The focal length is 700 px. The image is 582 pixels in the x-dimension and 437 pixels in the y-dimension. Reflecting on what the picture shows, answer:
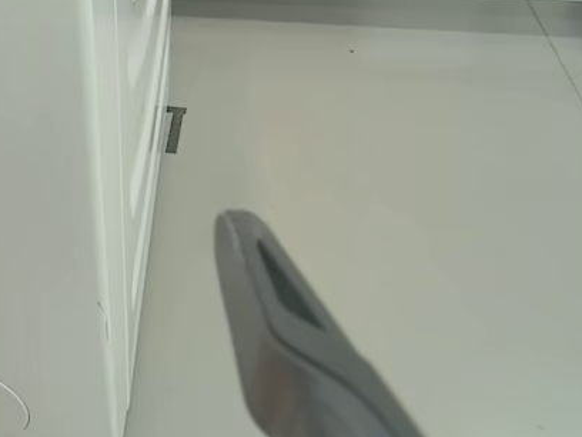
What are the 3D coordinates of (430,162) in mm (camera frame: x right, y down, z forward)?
(128, -56, 765)

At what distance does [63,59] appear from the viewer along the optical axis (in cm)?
22.5

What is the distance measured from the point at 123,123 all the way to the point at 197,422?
268 mm

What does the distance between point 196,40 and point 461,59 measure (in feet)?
0.992

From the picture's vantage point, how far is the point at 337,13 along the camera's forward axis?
958 mm

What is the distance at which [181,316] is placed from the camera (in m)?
0.576

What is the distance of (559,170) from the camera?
30.80 inches

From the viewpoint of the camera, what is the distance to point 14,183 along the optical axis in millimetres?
265

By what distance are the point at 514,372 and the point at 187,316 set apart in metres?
0.238

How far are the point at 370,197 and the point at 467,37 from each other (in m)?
0.336

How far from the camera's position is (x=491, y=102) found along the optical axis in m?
0.853

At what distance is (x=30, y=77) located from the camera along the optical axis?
0.229 m

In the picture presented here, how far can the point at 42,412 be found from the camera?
0.396m

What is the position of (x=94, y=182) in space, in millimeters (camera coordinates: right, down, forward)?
(-74, -13, 268)

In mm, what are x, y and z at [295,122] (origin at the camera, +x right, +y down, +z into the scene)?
(4, -101, 781)

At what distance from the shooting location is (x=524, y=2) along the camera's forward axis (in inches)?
40.45

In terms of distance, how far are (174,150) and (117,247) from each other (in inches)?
15.68

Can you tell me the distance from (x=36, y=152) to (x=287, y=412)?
0.199 metres
